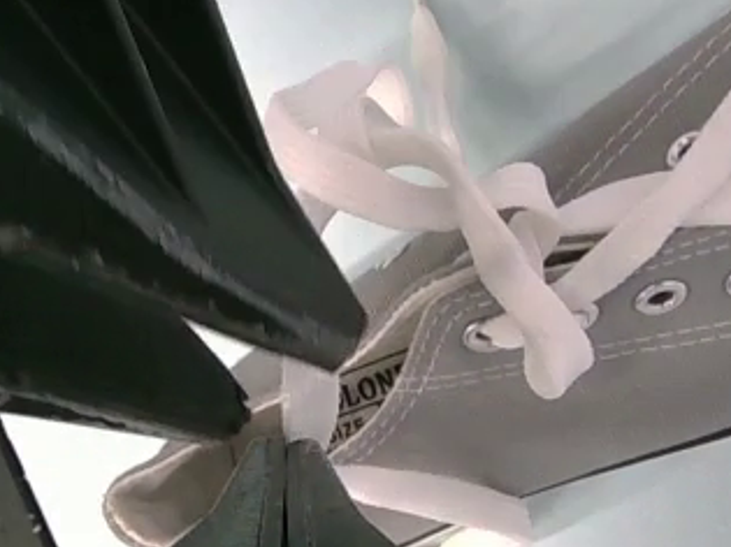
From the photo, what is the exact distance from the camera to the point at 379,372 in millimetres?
192

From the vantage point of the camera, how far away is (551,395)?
0.16m

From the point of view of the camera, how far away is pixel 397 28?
0.26 m

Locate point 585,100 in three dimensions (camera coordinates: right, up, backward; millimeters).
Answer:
(55, 43, -238)

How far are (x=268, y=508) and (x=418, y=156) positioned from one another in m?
0.07

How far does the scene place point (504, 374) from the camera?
18.5 cm

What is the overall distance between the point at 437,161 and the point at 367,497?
7.9 centimetres

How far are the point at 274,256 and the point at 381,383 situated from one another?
0.244 ft

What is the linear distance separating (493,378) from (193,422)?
69 mm

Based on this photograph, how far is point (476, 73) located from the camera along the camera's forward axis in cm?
24.9

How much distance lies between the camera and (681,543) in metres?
0.23

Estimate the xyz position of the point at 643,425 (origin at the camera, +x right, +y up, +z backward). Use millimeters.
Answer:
(59, -33, -196)

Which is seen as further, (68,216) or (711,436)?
(711,436)

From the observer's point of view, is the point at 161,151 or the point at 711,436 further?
the point at 711,436

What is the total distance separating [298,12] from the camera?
0.27 m

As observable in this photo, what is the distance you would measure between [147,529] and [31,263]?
0.294ft

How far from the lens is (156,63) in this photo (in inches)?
4.92

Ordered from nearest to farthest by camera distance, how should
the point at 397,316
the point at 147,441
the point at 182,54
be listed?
the point at 182,54 < the point at 397,316 < the point at 147,441

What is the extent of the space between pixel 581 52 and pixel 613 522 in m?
0.12

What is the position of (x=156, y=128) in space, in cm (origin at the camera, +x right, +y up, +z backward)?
(-2.6, 1.8, -11.2)

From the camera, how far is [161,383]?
0.14m

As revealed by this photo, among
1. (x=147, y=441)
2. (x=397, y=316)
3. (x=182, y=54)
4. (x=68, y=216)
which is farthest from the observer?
(x=147, y=441)

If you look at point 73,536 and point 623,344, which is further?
point 73,536
